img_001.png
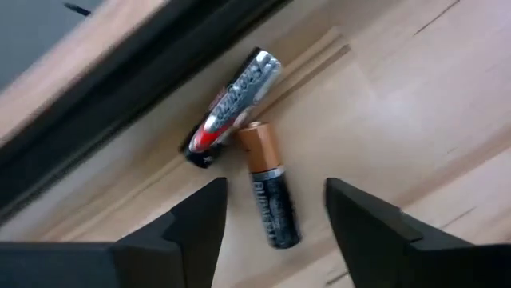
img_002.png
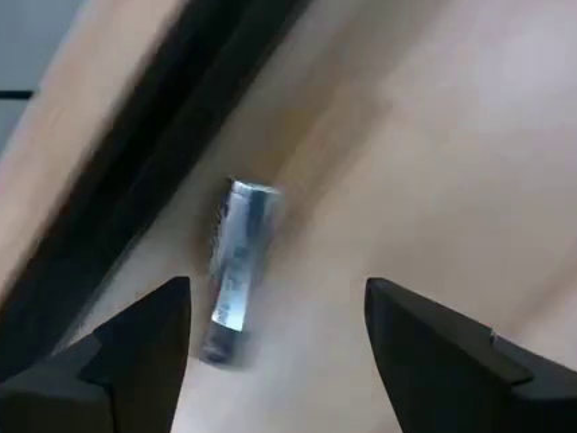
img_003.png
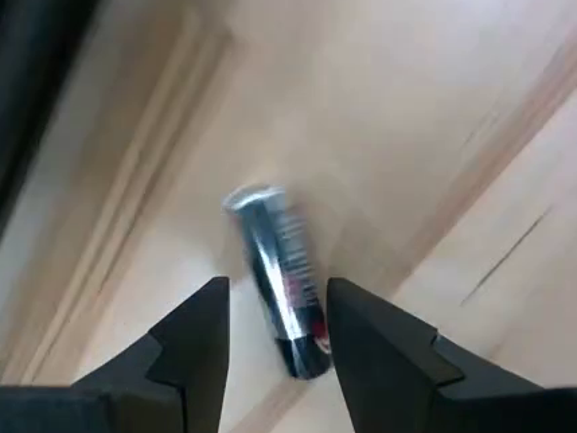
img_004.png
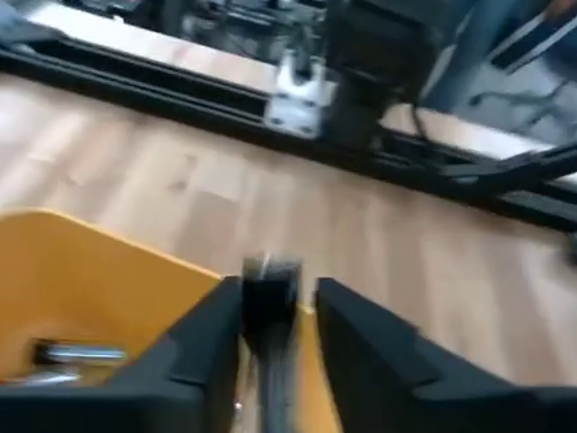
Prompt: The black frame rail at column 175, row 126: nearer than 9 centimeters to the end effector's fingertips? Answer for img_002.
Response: yep

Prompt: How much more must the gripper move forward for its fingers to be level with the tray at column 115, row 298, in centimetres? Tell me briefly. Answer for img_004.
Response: 11 centimeters.

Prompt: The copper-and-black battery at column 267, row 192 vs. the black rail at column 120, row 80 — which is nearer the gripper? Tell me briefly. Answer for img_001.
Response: It's the copper-and-black battery.

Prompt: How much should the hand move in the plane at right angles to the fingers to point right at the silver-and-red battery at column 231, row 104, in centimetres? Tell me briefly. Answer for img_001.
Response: 2 centimeters left and 4 centimeters up.

